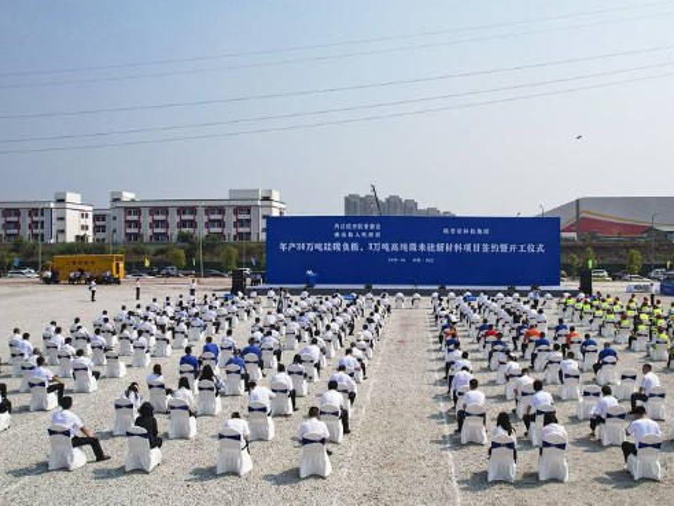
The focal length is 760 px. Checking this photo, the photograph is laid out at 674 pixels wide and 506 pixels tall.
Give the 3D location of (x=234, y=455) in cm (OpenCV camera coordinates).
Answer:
(-149, 295, 1123)

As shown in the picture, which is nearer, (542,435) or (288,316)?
(542,435)

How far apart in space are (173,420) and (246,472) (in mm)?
2672

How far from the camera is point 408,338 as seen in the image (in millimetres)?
26996

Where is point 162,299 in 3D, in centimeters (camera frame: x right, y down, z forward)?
(-1043, 277, 4678)

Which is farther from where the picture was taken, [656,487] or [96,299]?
[96,299]

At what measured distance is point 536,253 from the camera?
48.4 meters

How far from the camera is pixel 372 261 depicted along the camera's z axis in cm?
4955

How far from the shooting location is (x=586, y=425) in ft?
45.7

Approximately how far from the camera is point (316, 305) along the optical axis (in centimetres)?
3100

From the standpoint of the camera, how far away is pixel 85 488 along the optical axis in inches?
425

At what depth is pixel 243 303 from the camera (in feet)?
117

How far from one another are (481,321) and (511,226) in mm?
22030

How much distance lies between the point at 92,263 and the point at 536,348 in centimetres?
4776

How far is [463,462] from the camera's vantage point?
38.1ft

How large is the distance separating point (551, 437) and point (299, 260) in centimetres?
4021

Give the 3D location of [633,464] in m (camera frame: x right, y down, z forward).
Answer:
(4.24, 3.02, 10.56)

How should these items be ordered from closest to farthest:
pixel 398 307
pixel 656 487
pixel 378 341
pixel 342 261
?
pixel 656 487
pixel 378 341
pixel 398 307
pixel 342 261

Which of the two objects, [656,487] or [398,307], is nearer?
[656,487]

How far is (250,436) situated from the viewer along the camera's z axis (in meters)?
13.2

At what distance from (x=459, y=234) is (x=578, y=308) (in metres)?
17.1

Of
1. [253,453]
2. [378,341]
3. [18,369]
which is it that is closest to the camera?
[253,453]

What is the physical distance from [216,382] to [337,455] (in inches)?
180
